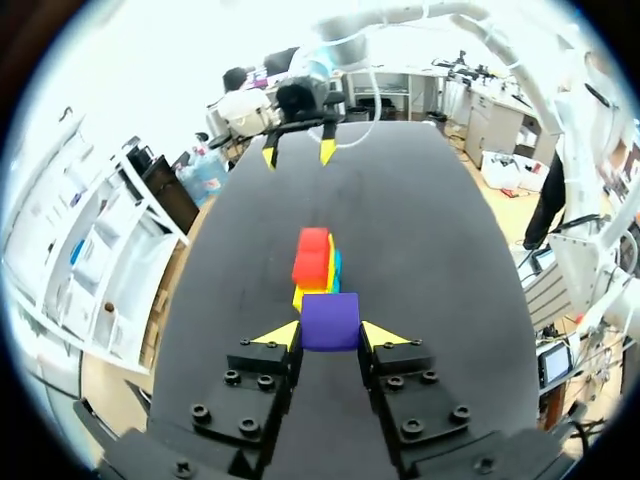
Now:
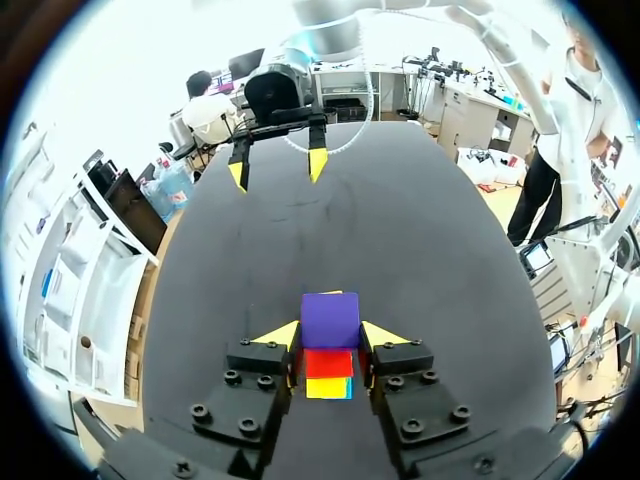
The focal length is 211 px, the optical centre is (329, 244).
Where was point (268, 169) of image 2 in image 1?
[293, 159]
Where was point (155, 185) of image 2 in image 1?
[190, 171]
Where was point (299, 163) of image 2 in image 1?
[315, 156]
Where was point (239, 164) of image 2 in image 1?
[271, 150]
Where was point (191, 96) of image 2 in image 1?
[227, 90]
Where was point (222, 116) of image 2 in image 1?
[257, 110]
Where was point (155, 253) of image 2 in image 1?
[186, 233]
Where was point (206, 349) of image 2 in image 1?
[226, 290]
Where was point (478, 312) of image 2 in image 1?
[455, 283]
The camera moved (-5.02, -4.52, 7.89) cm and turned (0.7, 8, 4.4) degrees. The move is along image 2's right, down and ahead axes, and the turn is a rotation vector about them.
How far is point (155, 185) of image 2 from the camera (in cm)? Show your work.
In image 1: (190, 171)
Lens distortion: too large to triangulate
Estimated depth ≈ 134.9 cm
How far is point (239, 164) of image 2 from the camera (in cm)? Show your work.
In image 1: (271, 150)
Lens distortion: too large to triangulate
Estimated depth ≈ 23.7 cm
